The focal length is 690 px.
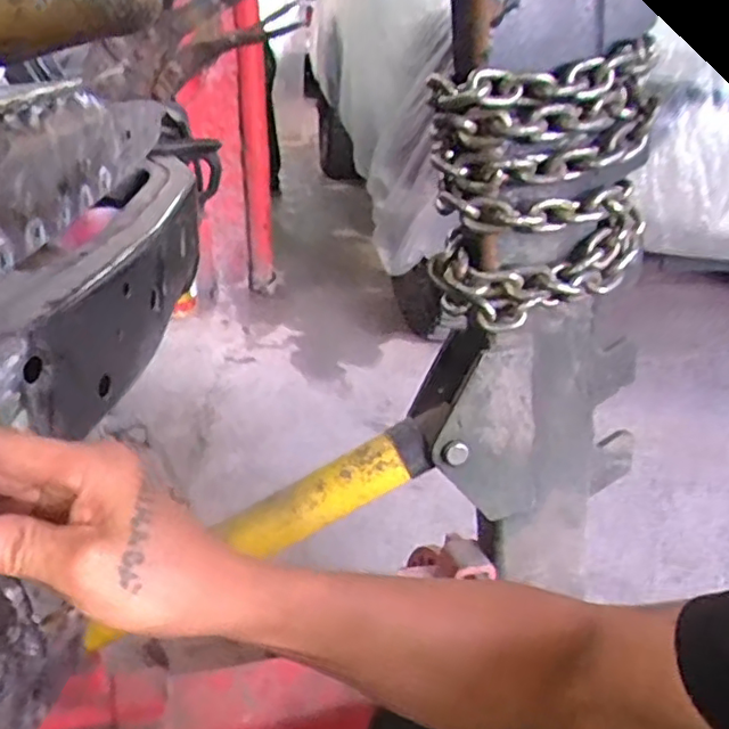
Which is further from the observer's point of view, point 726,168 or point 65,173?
point 726,168

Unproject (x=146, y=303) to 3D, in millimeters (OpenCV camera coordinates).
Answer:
(-185, -52, 584)

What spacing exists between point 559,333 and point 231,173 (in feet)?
5.88

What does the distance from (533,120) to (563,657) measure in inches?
16.49

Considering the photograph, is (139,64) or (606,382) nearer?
(139,64)

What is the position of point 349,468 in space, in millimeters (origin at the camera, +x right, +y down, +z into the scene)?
(-15, 105, 695)

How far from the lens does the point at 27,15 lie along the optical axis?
169mm

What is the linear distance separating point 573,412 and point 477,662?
0.42 metres

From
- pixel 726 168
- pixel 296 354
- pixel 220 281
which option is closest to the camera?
pixel 726 168

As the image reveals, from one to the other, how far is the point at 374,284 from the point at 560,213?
7.653ft

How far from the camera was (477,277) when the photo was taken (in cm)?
62.5

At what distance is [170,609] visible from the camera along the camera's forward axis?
304mm

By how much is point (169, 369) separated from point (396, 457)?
4.434ft

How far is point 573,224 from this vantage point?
62.6 centimetres

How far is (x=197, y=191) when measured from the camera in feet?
3.70

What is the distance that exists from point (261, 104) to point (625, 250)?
179.7 cm

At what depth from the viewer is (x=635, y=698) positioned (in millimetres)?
366

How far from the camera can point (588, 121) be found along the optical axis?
1.975 ft

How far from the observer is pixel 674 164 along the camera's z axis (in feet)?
4.71

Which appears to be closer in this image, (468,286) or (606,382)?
(468,286)

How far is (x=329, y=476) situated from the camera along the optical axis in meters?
0.70

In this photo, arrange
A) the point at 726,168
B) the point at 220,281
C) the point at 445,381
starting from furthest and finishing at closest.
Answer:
the point at 220,281 → the point at 726,168 → the point at 445,381

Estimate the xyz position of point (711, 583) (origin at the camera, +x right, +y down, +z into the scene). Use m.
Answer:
(0.664, 0.420, 1.323)
